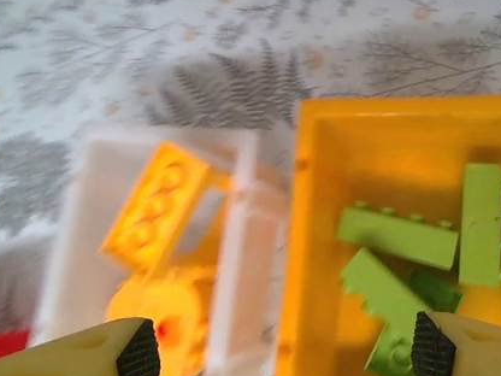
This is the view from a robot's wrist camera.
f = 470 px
(1) Judging by the photo, is the white container located at (237, 274) more to the left or more to the right than the orange-yellow container located at (426, 111)?
Solution: Left.
(2) Will the fingertips go beyond the white container located at (237, 274) if the gripper is pushed forward 60mm? Return a boolean.
Solution: False
